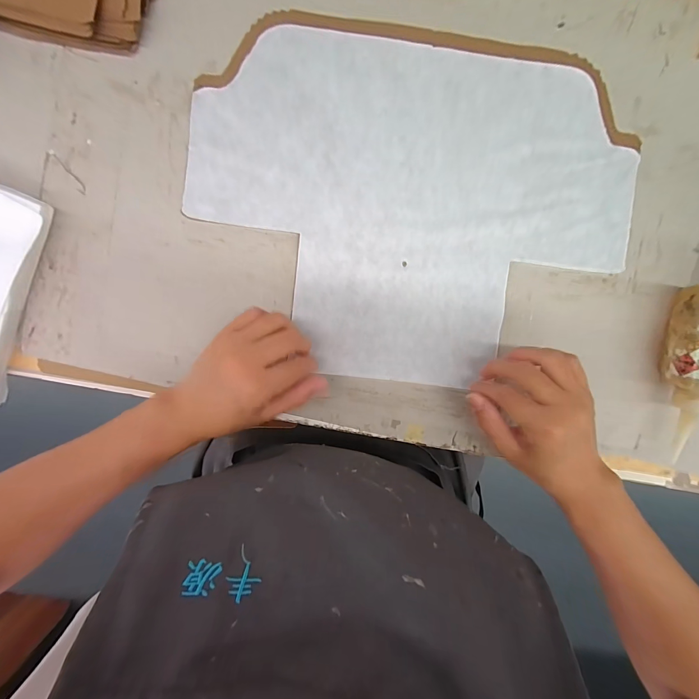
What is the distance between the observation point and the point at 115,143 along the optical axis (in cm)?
29.5

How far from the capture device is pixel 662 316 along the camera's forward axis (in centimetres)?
31.9

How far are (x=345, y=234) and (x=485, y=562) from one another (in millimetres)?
285

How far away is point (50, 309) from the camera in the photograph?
310mm

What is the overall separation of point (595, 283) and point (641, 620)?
0.287m

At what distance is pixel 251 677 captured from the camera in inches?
5.62

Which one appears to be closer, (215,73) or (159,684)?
(159,684)

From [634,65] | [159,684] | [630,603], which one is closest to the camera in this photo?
[159,684]

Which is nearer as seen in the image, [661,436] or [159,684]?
[159,684]

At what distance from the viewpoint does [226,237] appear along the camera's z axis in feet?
1.019

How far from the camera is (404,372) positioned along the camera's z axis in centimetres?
32.5

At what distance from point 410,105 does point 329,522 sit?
355mm

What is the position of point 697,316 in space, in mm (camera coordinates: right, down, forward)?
(307, -29, 287)

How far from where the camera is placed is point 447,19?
0.963 ft

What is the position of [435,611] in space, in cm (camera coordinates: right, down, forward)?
(4.8, 14.6, 18.1)

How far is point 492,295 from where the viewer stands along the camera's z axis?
31.9cm

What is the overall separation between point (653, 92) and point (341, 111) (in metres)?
0.288

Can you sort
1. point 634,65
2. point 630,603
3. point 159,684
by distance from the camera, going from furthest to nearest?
point 634,65
point 630,603
point 159,684

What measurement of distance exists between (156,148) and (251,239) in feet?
0.374

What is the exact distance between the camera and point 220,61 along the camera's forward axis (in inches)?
11.38

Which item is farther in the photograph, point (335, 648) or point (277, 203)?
point (277, 203)

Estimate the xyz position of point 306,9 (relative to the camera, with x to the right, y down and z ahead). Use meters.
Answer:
(-0.038, -0.299, 0.285)

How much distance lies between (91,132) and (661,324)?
56.8 cm
